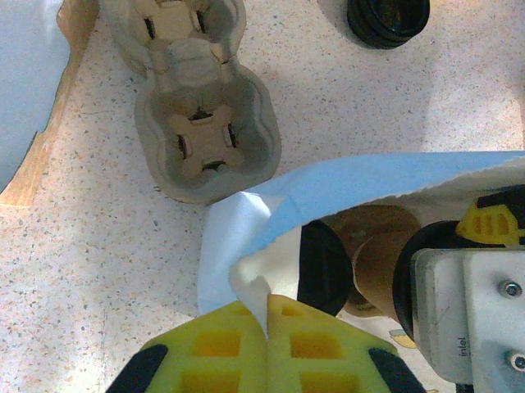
Suppose the image is mirrored so that its top and bottom trade places. Is the wooden board located at (47, 132) then on the right or left side?
a: left
b: right
Answer:
a: left
Trading the positions of the tan cup located at (378, 241) and the pulp cup carrier located at (204, 138), which of them, the tan cup located at (378, 241) or the pulp cup carrier located at (204, 138), moves to the left?
a: the tan cup
b: the pulp cup carrier
Answer:
a: the tan cup
For someone facing the camera, would it be right to tell them the pulp cup carrier located at (204, 138) is on their left compared to the tan cup located at (378, 241)?
a: no
b: yes
Answer:
a: no
